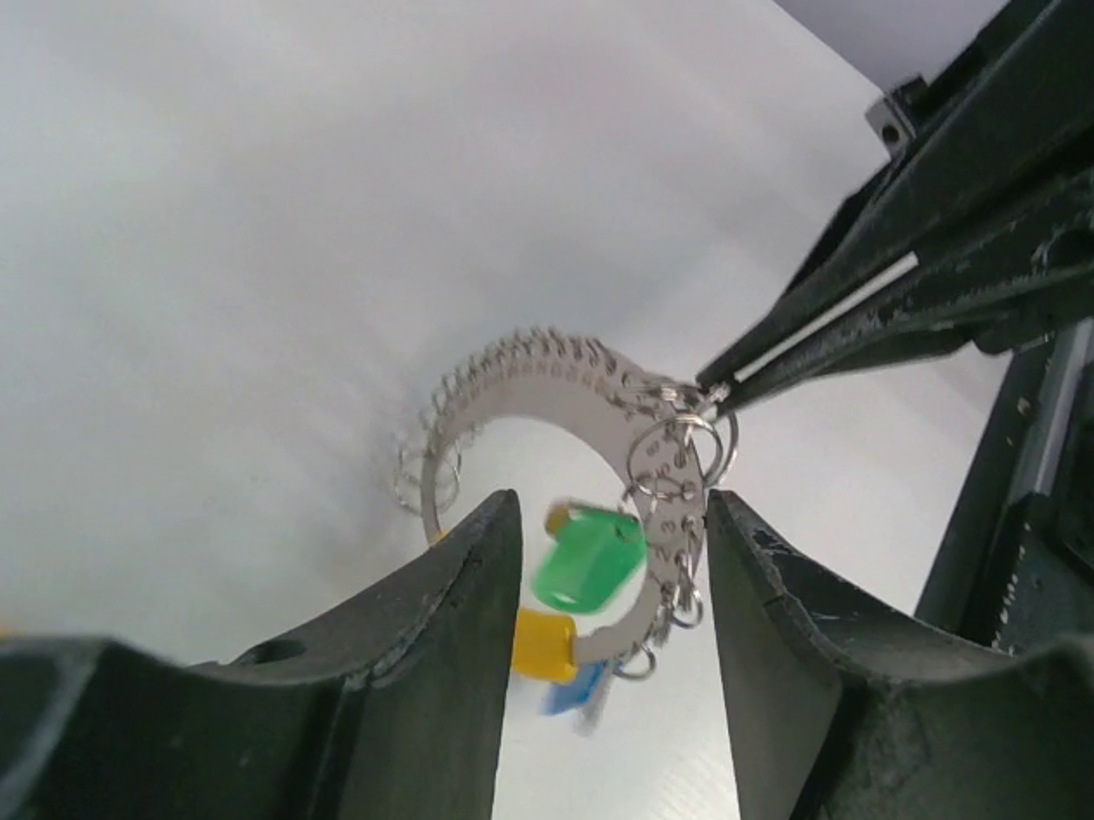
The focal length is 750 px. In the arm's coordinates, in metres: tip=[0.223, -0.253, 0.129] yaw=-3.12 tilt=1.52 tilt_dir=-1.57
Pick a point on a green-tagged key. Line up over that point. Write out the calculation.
Green-tagged key: at (599, 553)
Spot straight below the gripper: (467, 682)
Gap right in the image ≈ 0.012 m
Gap up in the image ≈ 0.010 m
Image right, in the arm's axes = (cos(yaw), sin(yaw)) = (cos(-3.12), sin(-3.12)) = (-1.000, -0.022)
Image up, in the arm's axes = (-sin(yaw), cos(yaw)) = (0.022, -1.000)
Move = gap right · image right + gap up · image up = 0.012 · (-1.000, -0.022) + 0.010 · (0.022, -1.000) = (-0.012, -0.010) m
Goal = tip + move = (0.223, -0.253) + (-0.012, -0.010) = (0.211, -0.263) m
Length of the move = √((-0.012)² + (-0.010)²) = 0.016 m
Lined up already (within 0.02 m)? 0.016 < 0.02, so yes
